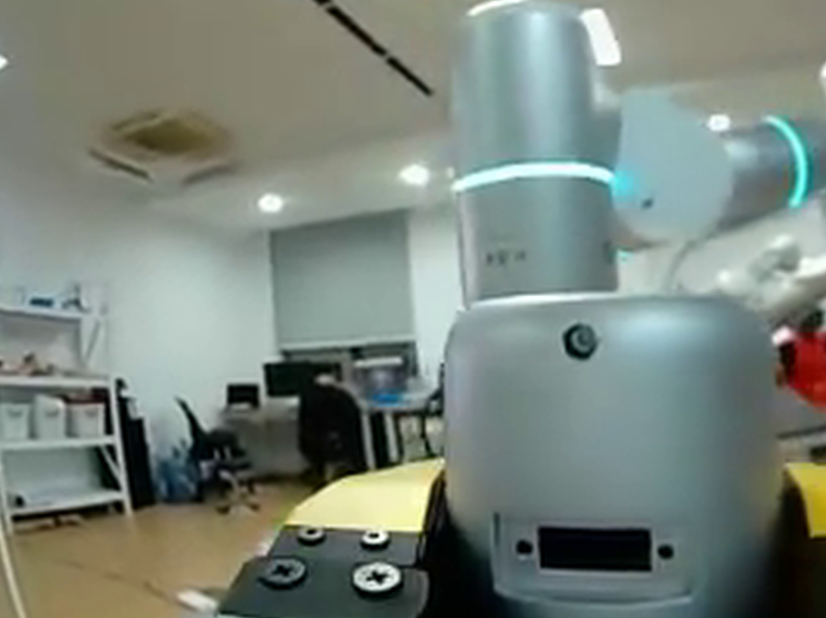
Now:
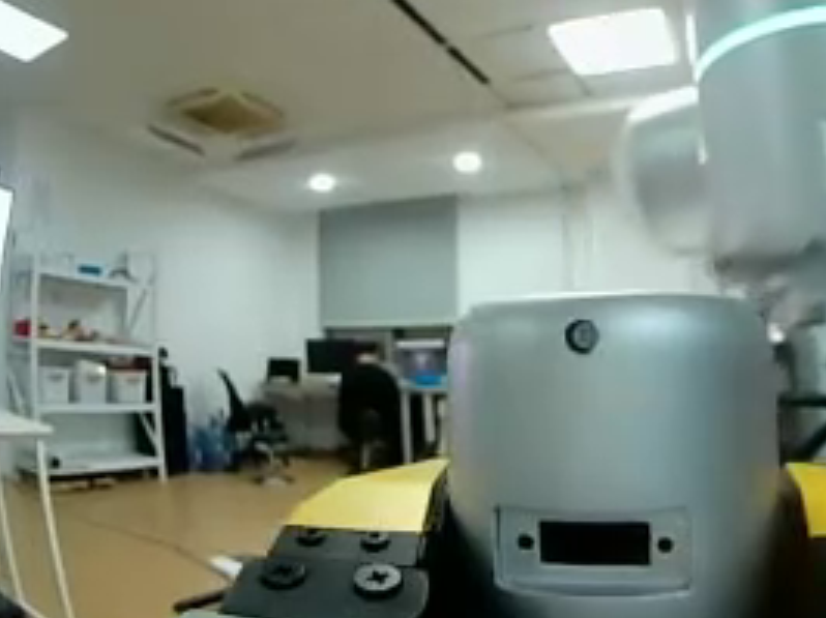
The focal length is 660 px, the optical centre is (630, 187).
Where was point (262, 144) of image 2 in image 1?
[209, 166]
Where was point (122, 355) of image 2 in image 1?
[80, 388]
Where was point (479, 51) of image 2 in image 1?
[420, 60]
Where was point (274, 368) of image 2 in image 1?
[233, 393]
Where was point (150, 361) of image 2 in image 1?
[108, 393]
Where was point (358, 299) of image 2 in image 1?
[313, 319]
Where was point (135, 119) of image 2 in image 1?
[80, 146]
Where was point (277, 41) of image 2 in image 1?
[216, 59]
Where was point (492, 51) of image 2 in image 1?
[432, 60]
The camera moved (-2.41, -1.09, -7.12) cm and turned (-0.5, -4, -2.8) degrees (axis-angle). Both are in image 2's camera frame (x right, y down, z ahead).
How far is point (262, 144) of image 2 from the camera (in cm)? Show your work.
Same point in image 1: (209, 166)
Lens distortion: too large to triangulate
Estimated depth ~ 440.9 cm
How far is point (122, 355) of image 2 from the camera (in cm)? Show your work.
Same point in image 1: (80, 388)
Lens distortion: too large to triangulate
Estimated depth ~ 361.7 cm
